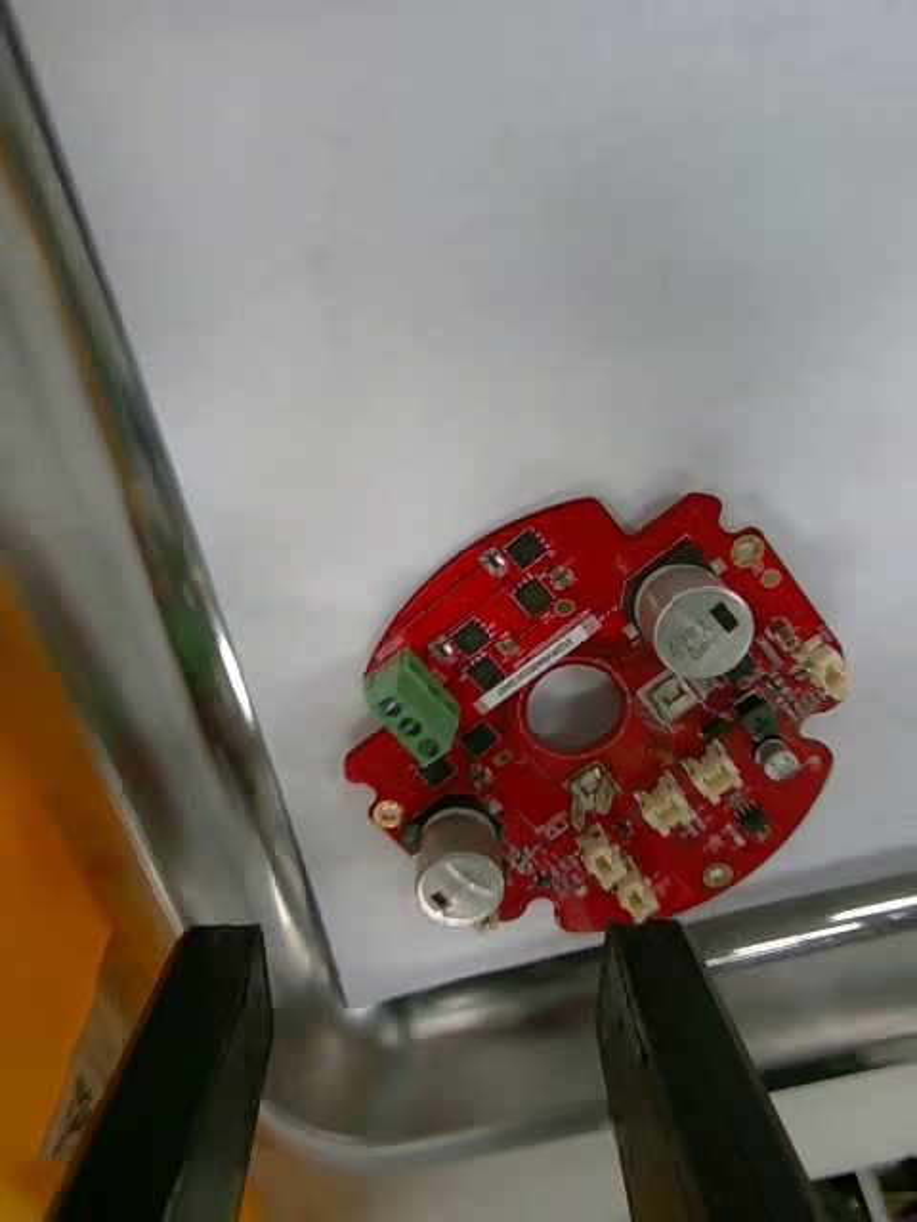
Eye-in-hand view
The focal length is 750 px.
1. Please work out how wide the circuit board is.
Approximately 90 mm.
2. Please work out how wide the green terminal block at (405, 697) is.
Approximately 19 mm.
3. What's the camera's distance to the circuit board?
It's roughly 146 mm from the lens.
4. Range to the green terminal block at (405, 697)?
Estimated at 127 mm.
